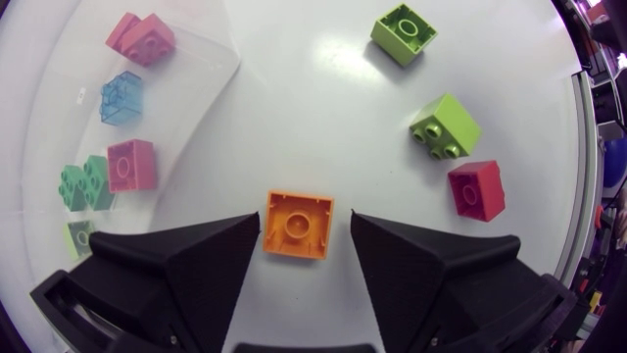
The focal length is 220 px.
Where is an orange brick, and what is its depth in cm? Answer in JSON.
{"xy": [299, 212], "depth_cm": 10.7}
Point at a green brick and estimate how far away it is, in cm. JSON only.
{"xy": [404, 33], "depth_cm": 11.0}
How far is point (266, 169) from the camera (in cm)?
12.8
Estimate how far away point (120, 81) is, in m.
0.112
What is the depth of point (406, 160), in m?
0.126
